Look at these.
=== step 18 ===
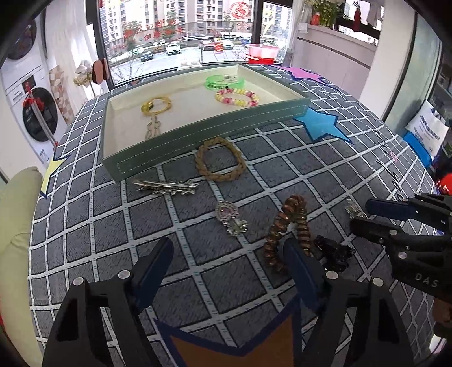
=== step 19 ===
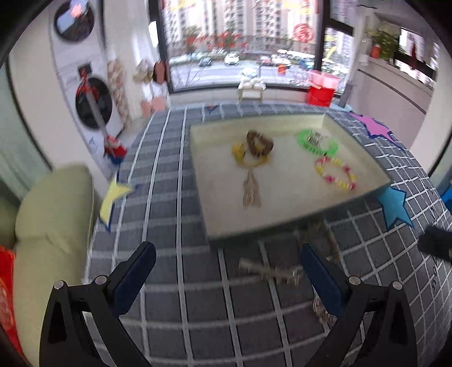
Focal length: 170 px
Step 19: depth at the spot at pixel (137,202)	21.6 cm.
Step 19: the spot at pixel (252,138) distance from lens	26.3 cm.
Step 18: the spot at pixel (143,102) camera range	25.8 cm.
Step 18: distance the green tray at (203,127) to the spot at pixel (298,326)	19.6 cm.
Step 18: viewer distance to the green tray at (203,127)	16.8 cm.
